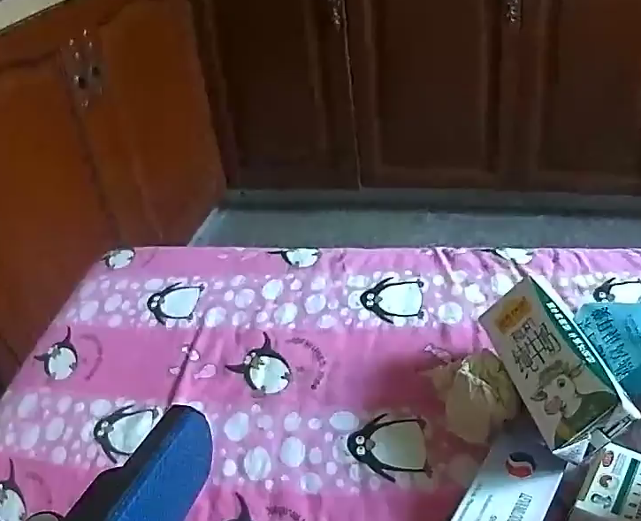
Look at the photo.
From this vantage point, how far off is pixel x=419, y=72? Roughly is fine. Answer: 123 cm
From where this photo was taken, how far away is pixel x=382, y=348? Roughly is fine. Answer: 40 cm
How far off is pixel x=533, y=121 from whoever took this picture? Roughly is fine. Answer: 123 cm
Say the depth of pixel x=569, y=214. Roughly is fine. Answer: 133 cm
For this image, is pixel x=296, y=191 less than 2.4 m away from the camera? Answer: yes
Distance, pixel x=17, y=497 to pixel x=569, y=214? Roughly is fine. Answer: 137 cm
